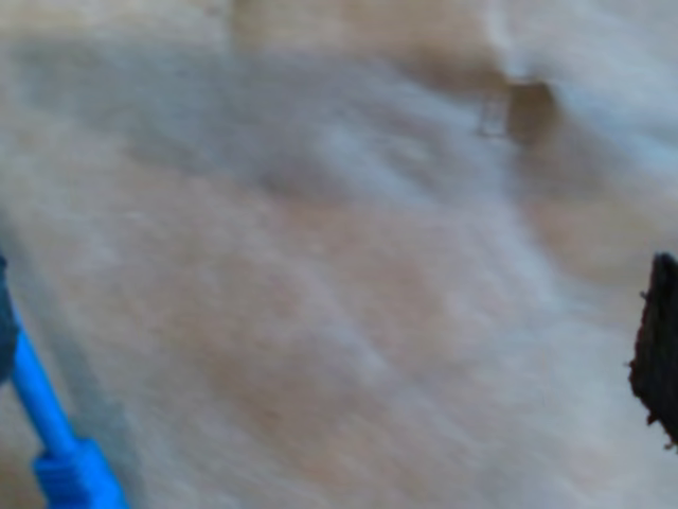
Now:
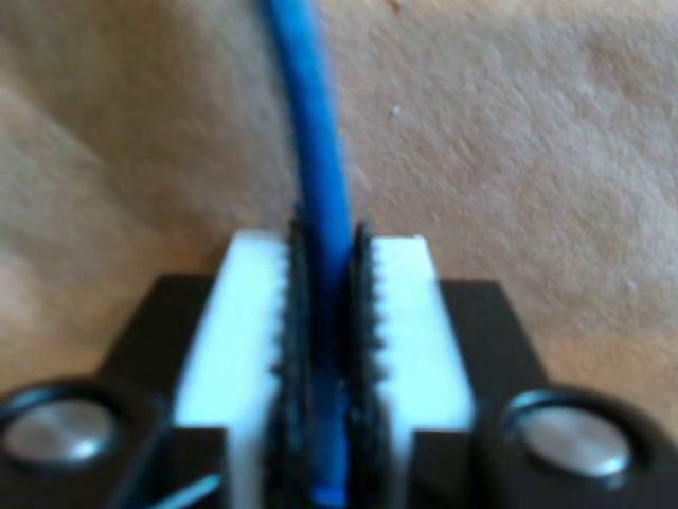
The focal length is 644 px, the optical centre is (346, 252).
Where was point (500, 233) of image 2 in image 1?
[213, 297]
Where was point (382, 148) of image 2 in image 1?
[130, 240]
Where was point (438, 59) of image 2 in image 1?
[164, 187]
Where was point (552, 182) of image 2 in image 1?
[246, 267]
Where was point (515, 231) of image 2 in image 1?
[223, 296]
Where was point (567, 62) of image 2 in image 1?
[250, 193]
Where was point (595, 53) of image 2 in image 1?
[269, 189]
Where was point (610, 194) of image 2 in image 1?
[286, 276]
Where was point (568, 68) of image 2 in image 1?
[251, 197]
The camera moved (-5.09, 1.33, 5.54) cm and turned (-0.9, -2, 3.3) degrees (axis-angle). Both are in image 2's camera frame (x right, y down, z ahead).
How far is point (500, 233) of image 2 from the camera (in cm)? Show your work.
In image 1: (213, 297)
Lens distortion: small
With the camera's turn undone = (213, 297) rotated by (0.9, 2, -3.3) degrees = (239, 293)
Parallax in x = 239 - 500 = -261 px
Pixels from centre = 239 - 346 = -107 px
Depth = (focal length × move right - pixels from centre × move ahead) / parallax = (644 × (-5.09) - (-107) × 5.54) / (-261) = (-3277.96 - (-592.78)) / (-261) = -2685.18 / (-261) = 10.3 cm
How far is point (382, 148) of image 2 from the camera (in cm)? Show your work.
In image 1: (130, 240)
Lens distortion: small
With the camera's turn undone = (130, 240) rotated by (0.9, 2, -3.3) degrees = (154, 242)
Parallax in x = 154 - 382 = -228 px
Pixels from centre = 154 - 346 = -192 px
Depth = (focal length × move right - pixels from centre × move ahead) / parallax = (644 × (-5.09) - (-192) × 5.54) / (-228) = (-3277.96 - (-1063.68)) / (-228) = -2214.28 / (-228) = 9.7 cm
